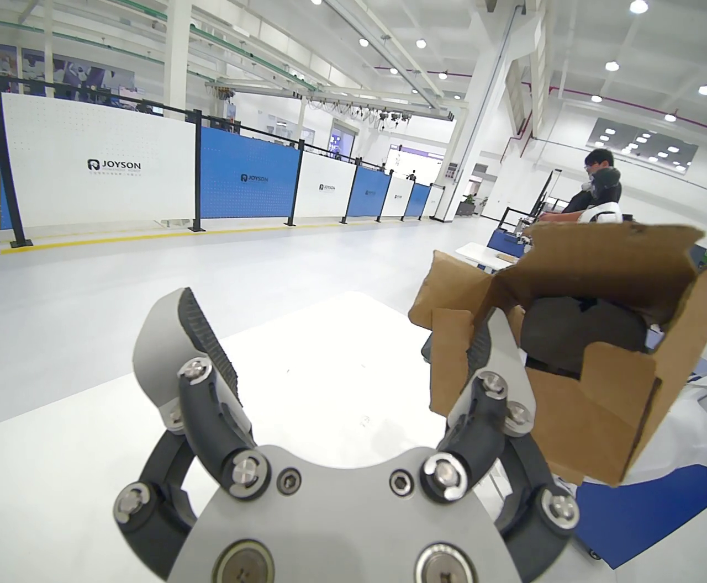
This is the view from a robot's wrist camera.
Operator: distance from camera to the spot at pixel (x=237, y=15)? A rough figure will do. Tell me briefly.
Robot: It's 13 feet away.
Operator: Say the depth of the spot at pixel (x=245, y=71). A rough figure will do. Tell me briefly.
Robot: It's about 16 feet away.
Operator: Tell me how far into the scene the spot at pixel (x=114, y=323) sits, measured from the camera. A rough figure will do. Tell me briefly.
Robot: The camera is 5 feet from the spot at pixel (x=114, y=323).
